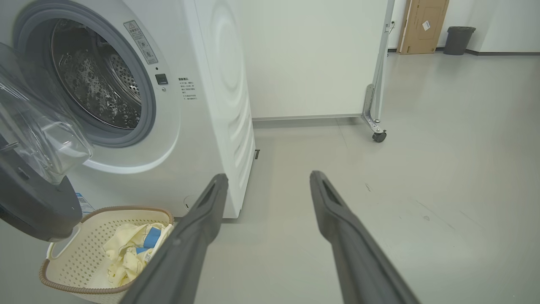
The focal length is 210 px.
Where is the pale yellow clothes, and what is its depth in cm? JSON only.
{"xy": [126, 248], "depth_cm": 51.2}
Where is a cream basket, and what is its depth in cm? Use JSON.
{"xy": [63, 253], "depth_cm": 51.0}
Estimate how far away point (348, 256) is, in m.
0.072
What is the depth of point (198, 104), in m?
0.455
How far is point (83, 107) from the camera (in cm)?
58.3
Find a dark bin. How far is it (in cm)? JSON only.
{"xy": [460, 40], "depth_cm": 242.1}
